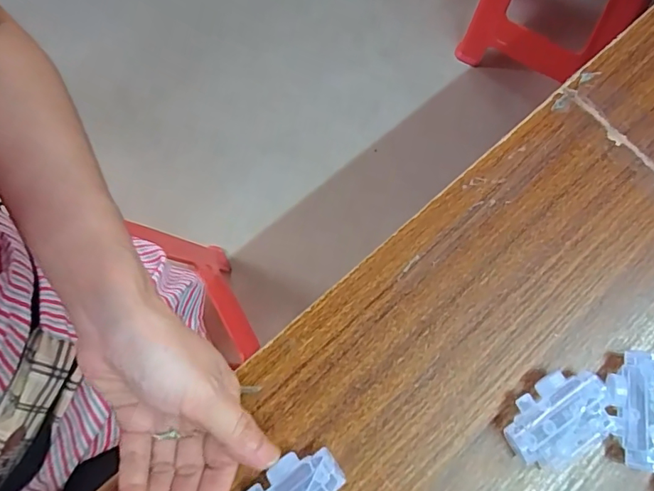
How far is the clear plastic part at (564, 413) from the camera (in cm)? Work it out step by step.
Opposite edges: (503, 430), (610, 430)
True size ≈ 6.8 cm
Apparent size = 610 - 503 = 107 px
Focal length ≈ 470 px
Depth = focal length × true size / apparent size = 470 × 6.8 / 107 = 29.9 cm
